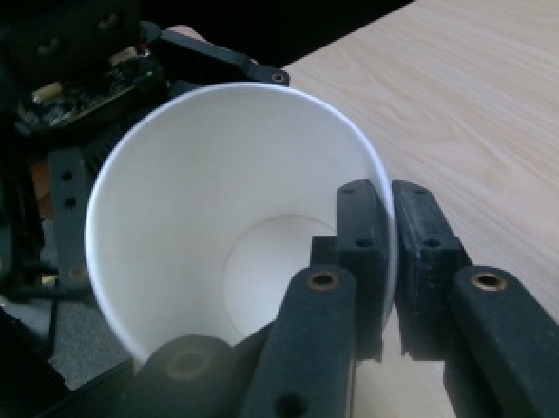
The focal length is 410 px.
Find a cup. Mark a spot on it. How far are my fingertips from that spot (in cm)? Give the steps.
Where the fingertips would meet: pixel (376, 213), depth: about 11.2 cm
Cup: pixel (221, 175), depth: about 10.4 cm
Ahead = object depth - fingertip depth = 10.4 - 11.2 = -0.8 cm
Right of the fingertips: about -4.0 cm
Down from the fingertips: about -1.0 cm
Total distance = sqrt(ahead^2 + right^2 + down^2) = sqrt((-0.8)^2 + (-4.0)^2 + (-1.0)^2) = 4.2 cm
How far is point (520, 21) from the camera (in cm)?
39.5
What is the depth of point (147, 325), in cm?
8.1
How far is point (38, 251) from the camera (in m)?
0.127
